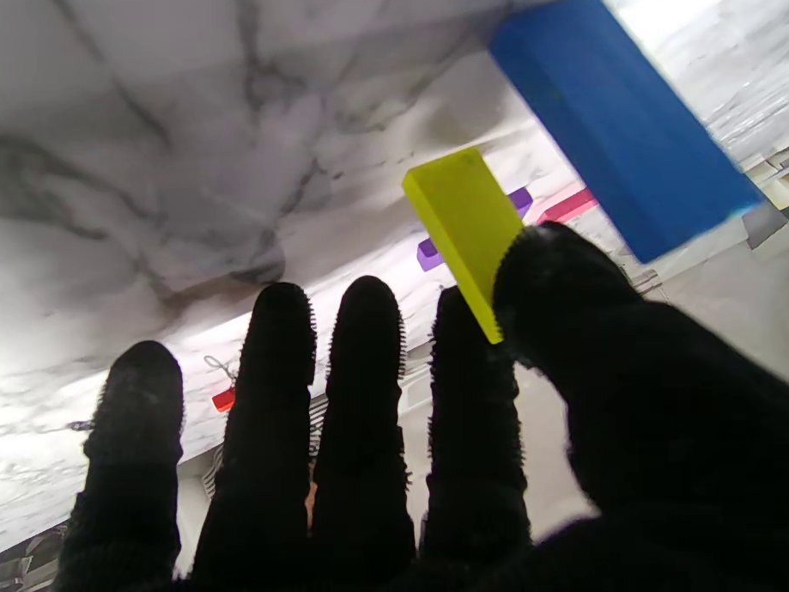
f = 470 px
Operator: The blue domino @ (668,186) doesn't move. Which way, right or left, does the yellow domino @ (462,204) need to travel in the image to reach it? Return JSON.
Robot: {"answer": "right"}
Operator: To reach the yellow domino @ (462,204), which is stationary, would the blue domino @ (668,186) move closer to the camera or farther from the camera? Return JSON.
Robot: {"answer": "farther"}
